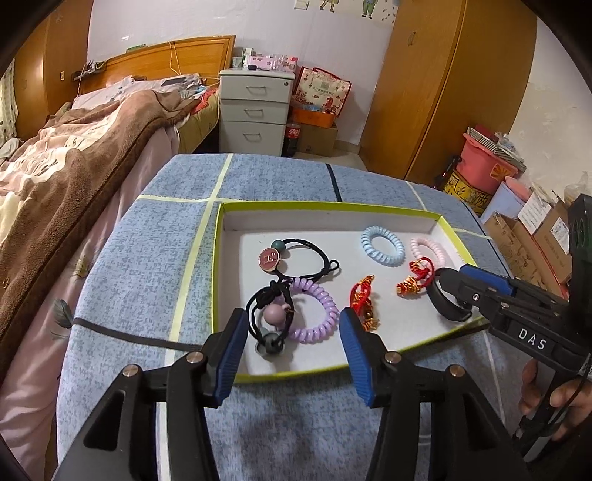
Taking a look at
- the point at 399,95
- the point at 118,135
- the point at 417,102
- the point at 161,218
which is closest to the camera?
the point at 161,218

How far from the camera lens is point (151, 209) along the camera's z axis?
0.727ft

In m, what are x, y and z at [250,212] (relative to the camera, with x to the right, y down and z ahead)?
(-0.040, -0.040, 0.211)

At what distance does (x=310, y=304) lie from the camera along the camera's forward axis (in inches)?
7.07

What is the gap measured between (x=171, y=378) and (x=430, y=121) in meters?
1.16

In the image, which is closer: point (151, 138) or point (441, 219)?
point (441, 219)

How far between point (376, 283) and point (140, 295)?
21.0cm

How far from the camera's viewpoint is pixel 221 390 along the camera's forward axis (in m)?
0.07

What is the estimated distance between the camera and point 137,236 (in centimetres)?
19.2

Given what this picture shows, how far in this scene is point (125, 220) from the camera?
204 mm

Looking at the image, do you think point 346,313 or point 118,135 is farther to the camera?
point 118,135

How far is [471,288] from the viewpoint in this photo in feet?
0.41

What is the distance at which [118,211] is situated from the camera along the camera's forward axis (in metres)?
0.40

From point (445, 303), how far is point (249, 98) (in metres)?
1.24

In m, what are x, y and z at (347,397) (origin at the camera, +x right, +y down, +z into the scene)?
(0.039, 0.101, 0.135)

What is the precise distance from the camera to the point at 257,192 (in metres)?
0.27

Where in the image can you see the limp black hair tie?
(269, 315)

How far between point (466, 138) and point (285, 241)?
1.14m
